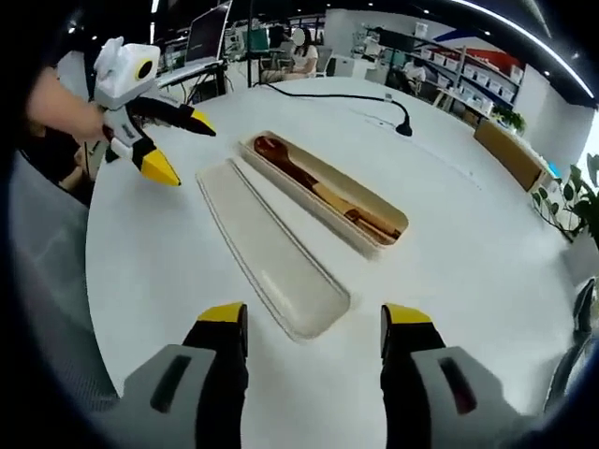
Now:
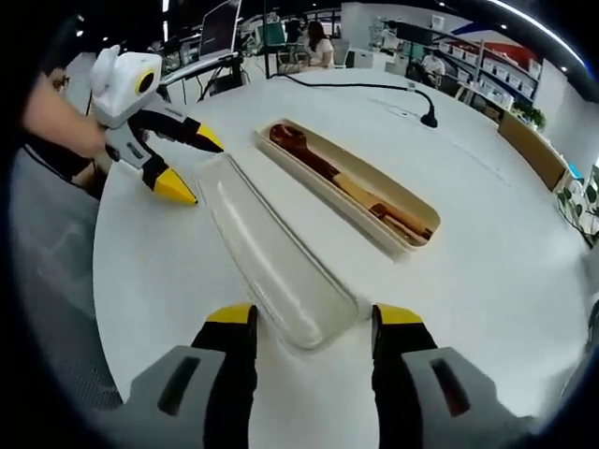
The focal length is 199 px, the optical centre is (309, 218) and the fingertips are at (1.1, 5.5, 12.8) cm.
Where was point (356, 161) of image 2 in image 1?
[333, 171]
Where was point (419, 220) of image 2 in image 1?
[389, 222]
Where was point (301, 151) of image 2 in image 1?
[283, 162]
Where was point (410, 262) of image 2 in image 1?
[382, 260]
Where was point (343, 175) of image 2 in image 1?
[322, 184]
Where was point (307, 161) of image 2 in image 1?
[288, 171]
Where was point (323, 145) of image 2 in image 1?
[303, 157]
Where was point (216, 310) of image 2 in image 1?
[207, 309]
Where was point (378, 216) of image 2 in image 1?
[352, 220]
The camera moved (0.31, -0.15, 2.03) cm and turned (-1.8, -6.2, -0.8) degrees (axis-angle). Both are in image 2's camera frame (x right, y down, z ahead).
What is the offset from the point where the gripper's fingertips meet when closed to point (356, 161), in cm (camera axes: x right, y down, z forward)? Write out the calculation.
In image 1: (333, 171)
Lens distortion: small
Without the rotation = (333, 171) rotated by (1.8, 6.2, 0.8) degrees = (356, 164)
Disparity in y = 164 - 161 = 3 px, too small to triangulate
Depth by eye ≈ 18.6 cm
Right of the camera ≈ 4.6 cm
Down from the camera ≈ -5.6 cm
From the fingertips = (right, down, depth) - fingertips = (4.6, -5.6, 18.6) - (1.1, 5.5, 12.8) = (3.5, -11.1, 5.8) cm
If I closed now, would that point be between the fingertips? no
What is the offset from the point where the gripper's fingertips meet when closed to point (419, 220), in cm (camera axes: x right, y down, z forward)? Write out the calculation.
In image 1: (389, 222)
Lens distortion: too large to triangulate
Depth by eye ≈ 14.2 cm
Right of the camera ≈ 8.8 cm
Down from the camera ≈ 0.1 cm
From the fingertips = (right, down, depth) - fingertips = (8.8, 0.1, 14.2) - (1.1, 5.5, 12.8) = (7.7, -5.4, 1.4) cm
If I closed now, would that point be between the fingertips? no
